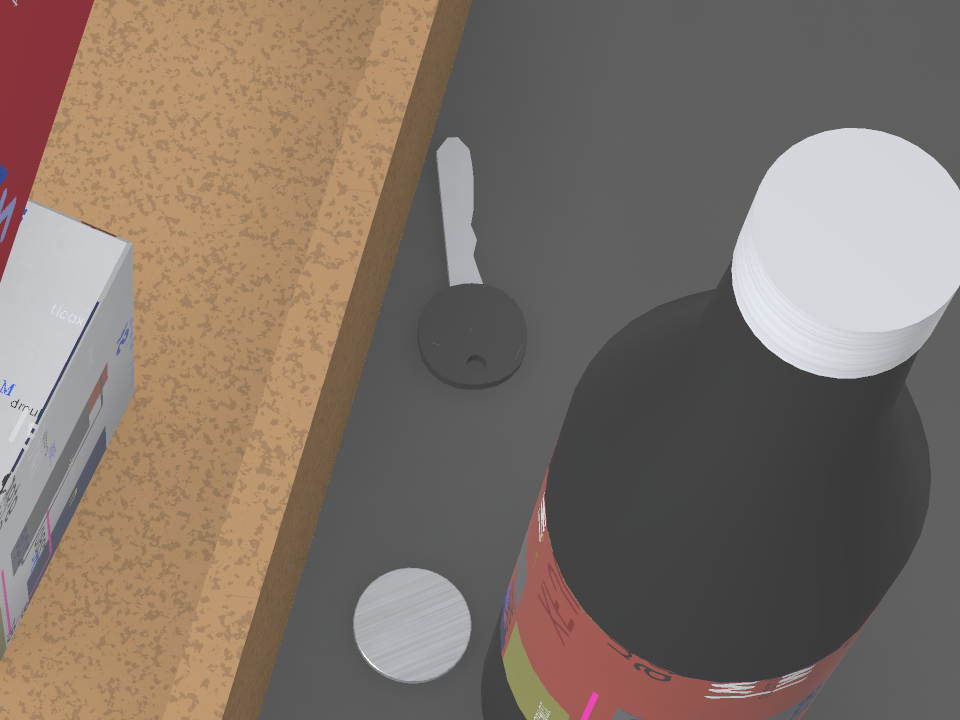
Depth check: which is nearer the camera, the bottle seen at <741, 460> or the key seen at <467, 302>?

bottle

Estimate the real-world distance between the key seen at <467, 302> and the coin seen at <412, 625>. In m, please.

0.070

Say whether the spot at pixel <174, 53> sits closer to the lens than the spot at pixel <765, 417> does. (Y/N)

N

